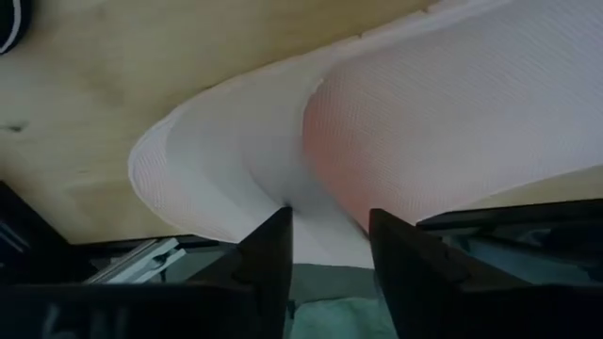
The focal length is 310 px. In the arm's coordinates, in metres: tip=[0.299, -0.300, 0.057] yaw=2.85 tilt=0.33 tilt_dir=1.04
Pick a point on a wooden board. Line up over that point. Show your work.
Wooden board: pixel (116, 57)
Going straight down, the gripper lands at: (332, 158)
Error right in the image ~ -0.106 m
Error up in the image ~ 0.037 m
Image right, in the arm's axes = (cos(yaw), sin(yaw)) = (cos(2.85), sin(2.85)) = (-0.958, 0.287)
Image up, in the arm's axes = (-sin(yaw), cos(yaw)) = (-0.287, -0.958)
Move = error right * image right + error up * image up = -0.106 * (-0.958, 0.287) + 0.037 * (-0.287, -0.958) = (0.091, -0.066) m
Target = tip + move = (0.299, -0.300) + (0.091, -0.066) = (0.390, -0.366) m
Distance to move = sqrt(0.091**2 + (-0.066)**2) = 0.112 m
Lined up already (within 0.02 m)? 0.112 >= 0.02, so no
